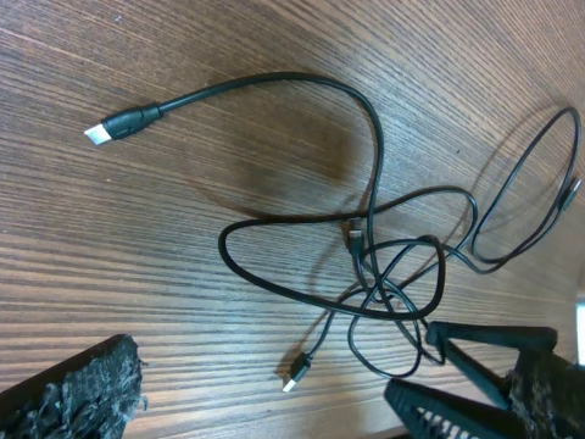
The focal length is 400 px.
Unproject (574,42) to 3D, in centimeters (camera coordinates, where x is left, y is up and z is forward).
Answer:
(-19.7, 12.4, 25.5)

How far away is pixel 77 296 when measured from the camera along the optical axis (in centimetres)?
19.4

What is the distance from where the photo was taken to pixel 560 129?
11.82 inches

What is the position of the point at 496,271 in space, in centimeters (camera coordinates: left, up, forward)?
(-20.2, -5.1, 37.2)

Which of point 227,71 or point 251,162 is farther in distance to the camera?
point 251,162

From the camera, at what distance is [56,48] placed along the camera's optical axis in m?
0.143

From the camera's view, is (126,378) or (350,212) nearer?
(126,378)

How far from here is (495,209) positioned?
1.033 feet

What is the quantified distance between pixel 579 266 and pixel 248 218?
47.3cm

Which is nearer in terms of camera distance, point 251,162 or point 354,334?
point 251,162

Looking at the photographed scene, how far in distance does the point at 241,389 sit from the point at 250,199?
15.4 cm

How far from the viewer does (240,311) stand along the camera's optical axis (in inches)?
9.70

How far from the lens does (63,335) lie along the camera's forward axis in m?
0.202

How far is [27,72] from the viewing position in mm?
143

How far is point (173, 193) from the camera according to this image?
188 mm

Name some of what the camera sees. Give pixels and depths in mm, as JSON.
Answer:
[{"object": "knot", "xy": [393, 274], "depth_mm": 297}]

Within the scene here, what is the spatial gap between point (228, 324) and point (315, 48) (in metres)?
0.165

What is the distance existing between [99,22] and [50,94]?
3.1cm
